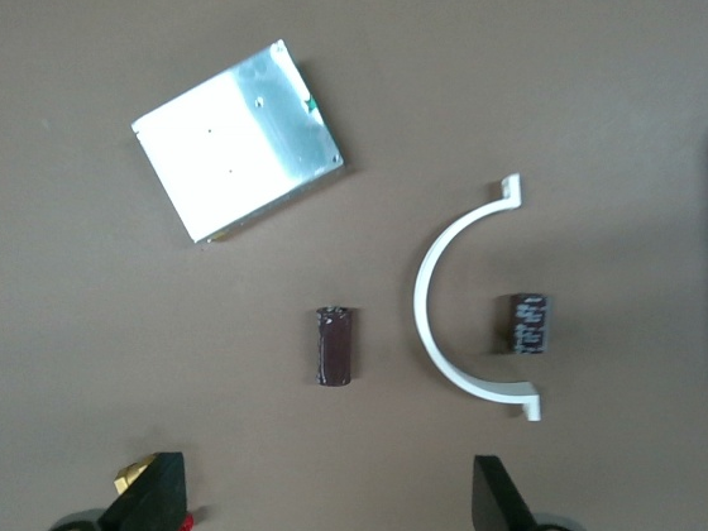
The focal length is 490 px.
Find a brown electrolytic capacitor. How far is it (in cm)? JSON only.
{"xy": [334, 319], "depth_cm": 39.6}
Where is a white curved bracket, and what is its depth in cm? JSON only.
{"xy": [520, 392], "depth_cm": 40.5}
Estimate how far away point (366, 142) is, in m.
0.40
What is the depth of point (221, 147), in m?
0.36
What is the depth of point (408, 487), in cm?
43.7
